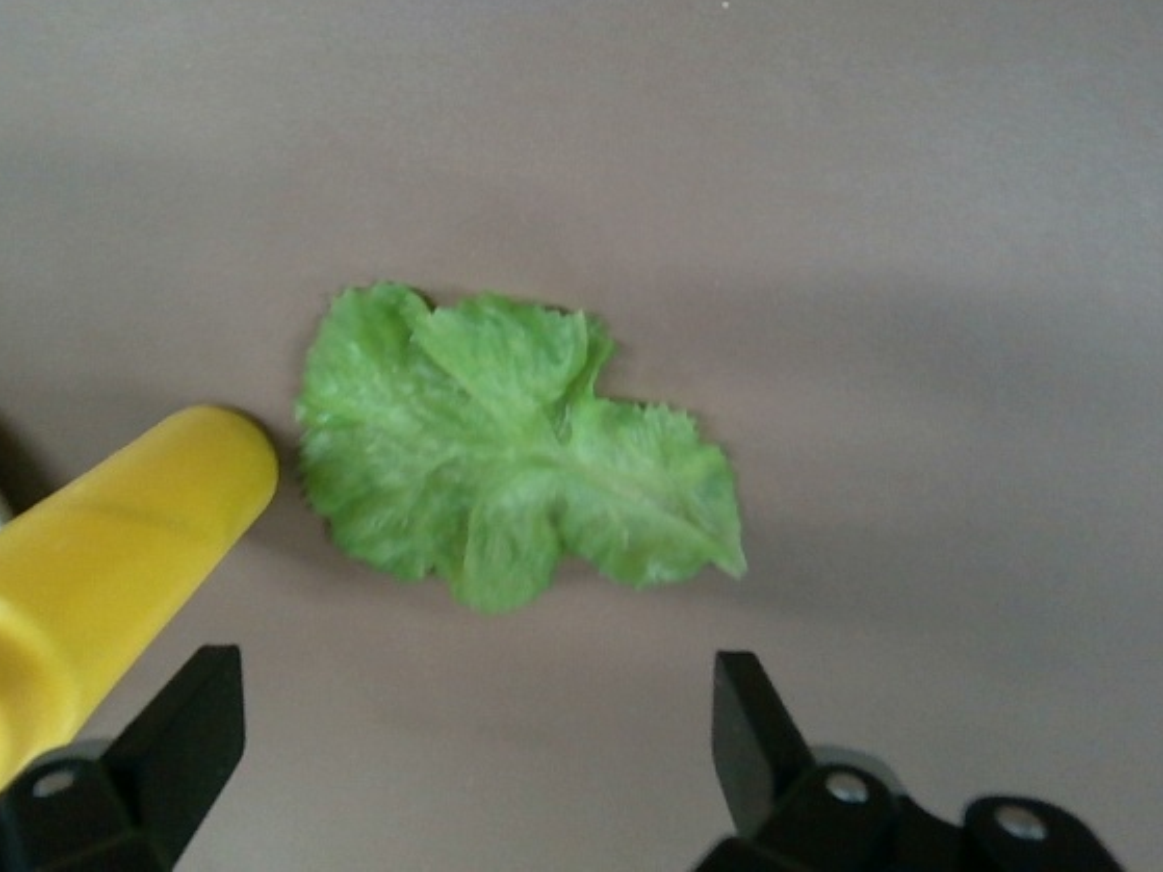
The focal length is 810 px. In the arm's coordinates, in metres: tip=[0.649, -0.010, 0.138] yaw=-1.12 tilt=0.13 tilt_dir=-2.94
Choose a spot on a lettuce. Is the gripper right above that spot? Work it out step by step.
Lettuce: at (502, 467)
Where the gripper would land: (513, 468)
Gap right in the picture ≈ -0.004 m
Gap up in the picture ≈ 0.000 m
Picture right, in the arm's axes = (cos(yaw), sin(yaw)) = (cos(-1.12), sin(-1.12)) = (0.436, -0.900)
Picture up, in the arm's axes = (-sin(yaw), cos(yaw)) = (0.900, 0.436)
Move = gap right × picture right + gap up × picture up = -0.004 × (0.436, -0.900) + 0.000 × (0.900, 0.436) = (-0.002, 0.004) m
Target = tip + move = (0.649, -0.010) + (-0.002, 0.004) = (0.647, -0.006) m
Length of the move = √((-0.002)² + 0.004²) = 0.004 m
Lined up (within 0.02 m)? 0.004 < 0.02, so yes
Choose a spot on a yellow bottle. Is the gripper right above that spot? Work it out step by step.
Yellow bottle: at (65, 592)
Where the gripper would land: (513, 468)
Gap right in the picture ≈ -0.093 m
Gap up in the picture ≈ 0.010 m (as if seen from straight overhead; perspective puts the point's pixel below the landing spot)
Picture right, in the arm's axes = (cos(yaw), sin(yaw)) = (cos(-1.12), sin(-1.12)) = (0.436, -0.900)
Picture up, in the arm's axes = (-sin(yaw), cos(yaw)) = (0.900, 0.436)
Move = gap right × picture right + gap up × picture up = -0.093 × (0.436, -0.900) + 0.010 × (0.900, 0.436) = (-0.032, 0.088) m
Target = tip + move = (0.649, -0.010) + (-0.032, 0.088) = (0.617, 0.078) m
Length of the move = √((-0.032)² + 0.088²) = 0.094 m
Lined up (within 0.02 m)? 0.094 ≥ 0.02, so no
